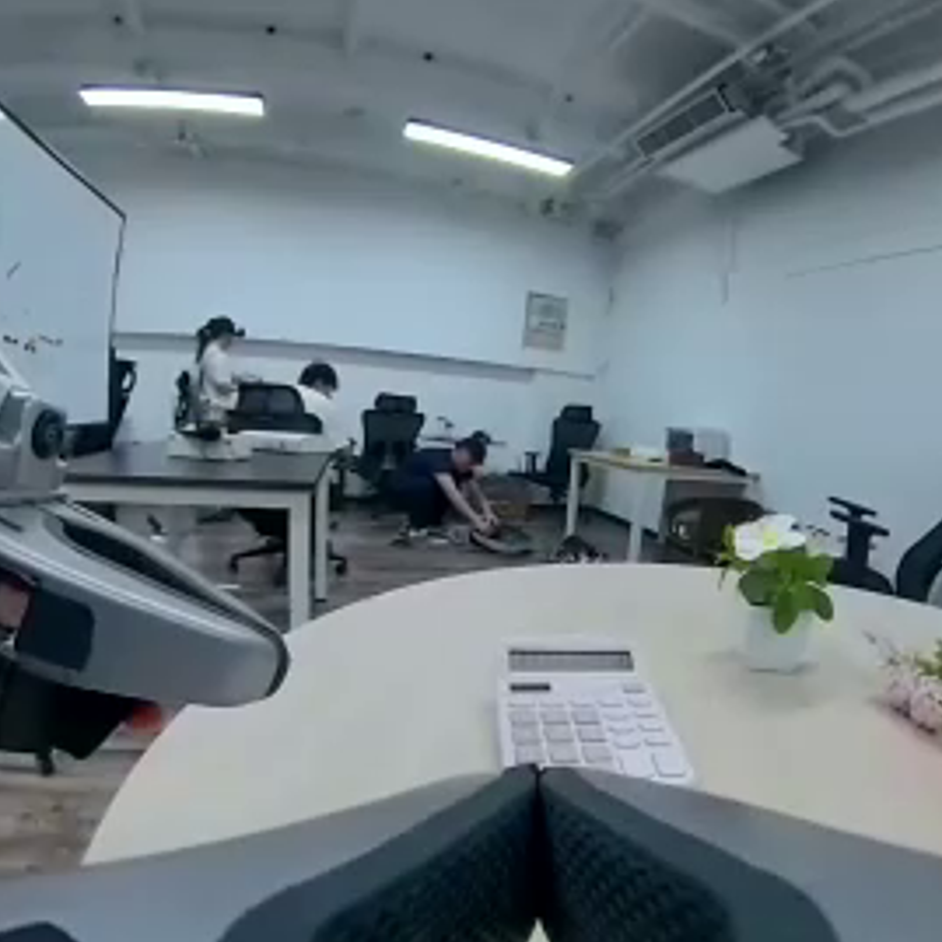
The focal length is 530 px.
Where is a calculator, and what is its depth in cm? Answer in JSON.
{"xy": [586, 716], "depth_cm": 35.7}
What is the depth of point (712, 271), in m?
4.056
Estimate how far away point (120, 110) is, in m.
2.984
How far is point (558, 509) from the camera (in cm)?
496.9
